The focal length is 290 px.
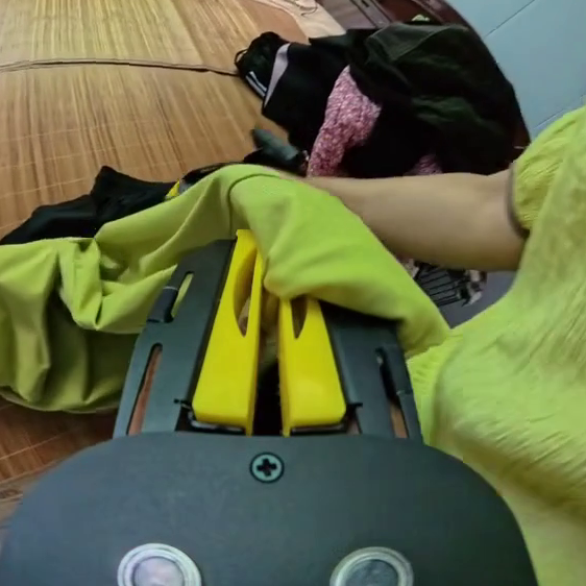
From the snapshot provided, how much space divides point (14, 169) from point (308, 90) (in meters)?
0.738

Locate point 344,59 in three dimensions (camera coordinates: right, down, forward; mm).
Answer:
(157, -623, 631)

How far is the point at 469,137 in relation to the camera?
1.915 feet

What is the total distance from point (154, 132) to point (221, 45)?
1.592 ft

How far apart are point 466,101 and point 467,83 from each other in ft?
0.164

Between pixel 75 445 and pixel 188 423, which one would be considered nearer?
pixel 188 423

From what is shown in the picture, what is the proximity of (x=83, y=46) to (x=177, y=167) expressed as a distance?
0.412 metres

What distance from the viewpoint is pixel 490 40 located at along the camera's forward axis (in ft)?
3.230

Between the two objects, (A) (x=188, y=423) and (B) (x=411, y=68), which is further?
(B) (x=411, y=68)

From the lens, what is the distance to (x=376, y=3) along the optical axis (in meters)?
1.110

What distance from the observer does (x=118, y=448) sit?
0.050 m

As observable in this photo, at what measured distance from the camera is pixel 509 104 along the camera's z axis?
577mm

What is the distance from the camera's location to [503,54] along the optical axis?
3.250 ft

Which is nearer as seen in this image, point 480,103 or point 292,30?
point 480,103

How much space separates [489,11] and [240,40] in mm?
1432

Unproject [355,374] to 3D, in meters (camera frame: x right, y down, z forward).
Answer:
(0.016, 0.022, 0.076)

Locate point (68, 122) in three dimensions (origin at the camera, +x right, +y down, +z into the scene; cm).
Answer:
(-41.6, -29.7, 37.7)

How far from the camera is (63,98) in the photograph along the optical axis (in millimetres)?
370

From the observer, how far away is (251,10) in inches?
33.60

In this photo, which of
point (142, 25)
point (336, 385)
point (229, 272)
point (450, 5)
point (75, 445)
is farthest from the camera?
point (450, 5)

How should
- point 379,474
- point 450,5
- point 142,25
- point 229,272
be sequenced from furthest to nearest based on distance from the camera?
point 450,5, point 142,25, point 229,272, point 379,474

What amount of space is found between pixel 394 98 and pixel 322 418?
29.62 inches

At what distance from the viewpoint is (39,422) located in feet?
0.957
